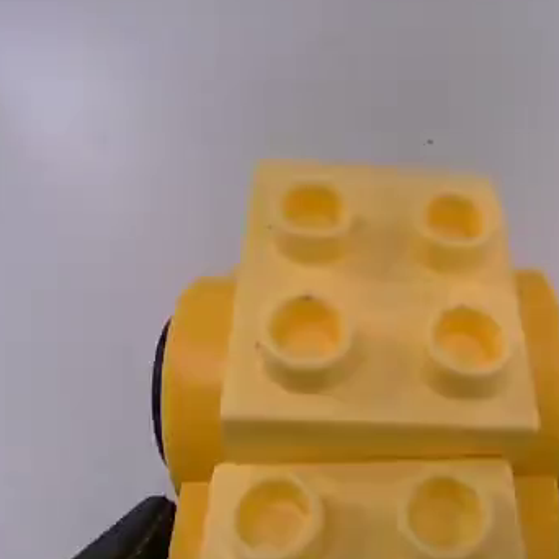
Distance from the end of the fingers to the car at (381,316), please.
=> Close to 38 millimetres.
